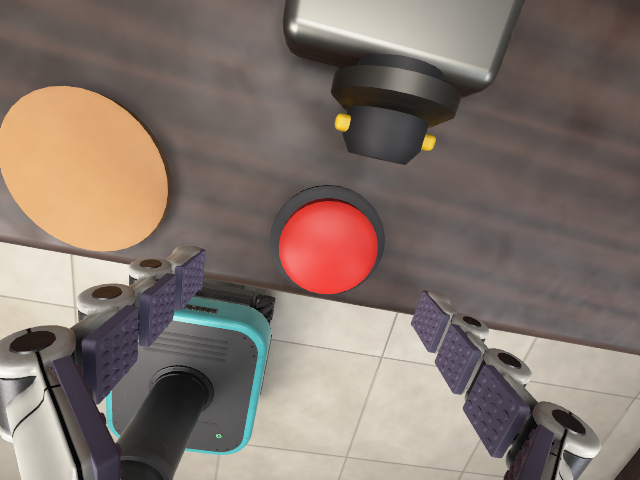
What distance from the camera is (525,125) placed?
15.5cm

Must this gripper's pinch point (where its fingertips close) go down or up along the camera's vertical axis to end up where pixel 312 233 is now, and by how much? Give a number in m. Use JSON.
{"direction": "up", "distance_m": 0.030}

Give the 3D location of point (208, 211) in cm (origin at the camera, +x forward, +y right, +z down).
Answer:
(16.6, -6.8, -1.7)

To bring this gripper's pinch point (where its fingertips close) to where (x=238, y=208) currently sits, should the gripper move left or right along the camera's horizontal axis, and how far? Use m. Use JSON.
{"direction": "left", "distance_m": 0.046}

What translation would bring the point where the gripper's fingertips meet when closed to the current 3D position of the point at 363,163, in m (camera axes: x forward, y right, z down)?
(0.012, 0.029, -0.071)

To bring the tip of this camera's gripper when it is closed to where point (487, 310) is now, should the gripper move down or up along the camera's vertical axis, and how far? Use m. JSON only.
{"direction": "down", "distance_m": 0.024}

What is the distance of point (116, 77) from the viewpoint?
0.469 ft

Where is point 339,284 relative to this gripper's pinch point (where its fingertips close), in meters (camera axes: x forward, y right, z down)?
(0.015, 0.015, 0.000)

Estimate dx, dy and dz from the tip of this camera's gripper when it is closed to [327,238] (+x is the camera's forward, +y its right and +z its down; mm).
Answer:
(6, 7, -27)

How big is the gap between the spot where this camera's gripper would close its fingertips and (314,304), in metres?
0.924

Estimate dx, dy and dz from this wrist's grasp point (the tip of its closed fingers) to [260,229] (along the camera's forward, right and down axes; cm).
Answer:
(2.3, -3.4, -3.3)

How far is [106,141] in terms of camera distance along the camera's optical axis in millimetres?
147

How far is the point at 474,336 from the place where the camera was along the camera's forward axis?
0.113 meters

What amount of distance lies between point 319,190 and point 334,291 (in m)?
0.061

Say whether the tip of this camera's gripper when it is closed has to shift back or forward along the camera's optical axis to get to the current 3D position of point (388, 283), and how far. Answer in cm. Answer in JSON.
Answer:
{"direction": "forward", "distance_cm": 3.7}

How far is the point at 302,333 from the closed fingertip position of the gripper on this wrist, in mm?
1001

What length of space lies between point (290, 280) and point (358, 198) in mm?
68

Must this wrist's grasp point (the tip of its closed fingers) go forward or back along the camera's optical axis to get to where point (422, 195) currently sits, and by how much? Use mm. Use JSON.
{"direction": "forward", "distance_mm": 19}

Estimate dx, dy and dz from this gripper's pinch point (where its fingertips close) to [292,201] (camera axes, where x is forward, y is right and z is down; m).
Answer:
(0.014, -0.013, -0.049)

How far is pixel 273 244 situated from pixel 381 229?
67mm
